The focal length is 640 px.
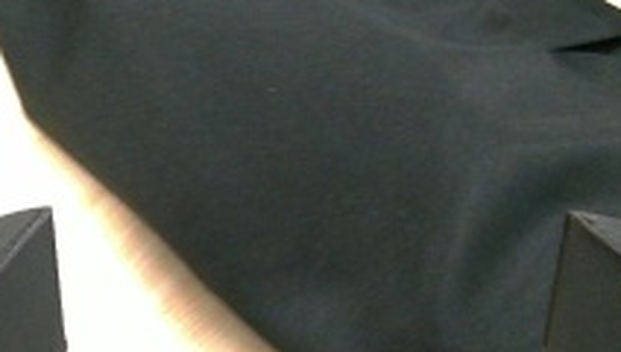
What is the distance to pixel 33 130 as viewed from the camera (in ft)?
0.598

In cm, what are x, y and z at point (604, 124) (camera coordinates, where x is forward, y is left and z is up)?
(15.4, -6.7, 1.1)

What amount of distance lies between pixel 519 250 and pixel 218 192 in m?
0.060

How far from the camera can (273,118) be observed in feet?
0.438

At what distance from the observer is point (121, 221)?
172mm

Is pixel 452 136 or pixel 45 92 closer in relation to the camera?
pixel 452 136

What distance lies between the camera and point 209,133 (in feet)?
0.442

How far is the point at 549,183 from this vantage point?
0.131 m

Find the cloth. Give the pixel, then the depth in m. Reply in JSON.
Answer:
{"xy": [361, 112], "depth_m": 0.133}

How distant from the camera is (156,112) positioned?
0.454 feet

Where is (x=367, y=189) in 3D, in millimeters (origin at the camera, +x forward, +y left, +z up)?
(127, -11, -3)

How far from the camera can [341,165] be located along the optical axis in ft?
0.423

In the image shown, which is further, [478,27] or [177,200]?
[478,27]

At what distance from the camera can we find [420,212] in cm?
12.4

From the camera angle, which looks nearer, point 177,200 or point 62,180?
point 177,200

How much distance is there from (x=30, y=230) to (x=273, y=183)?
55mm

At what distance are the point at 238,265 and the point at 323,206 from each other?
22 millimetres

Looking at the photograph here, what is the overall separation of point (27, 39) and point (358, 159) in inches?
3.55
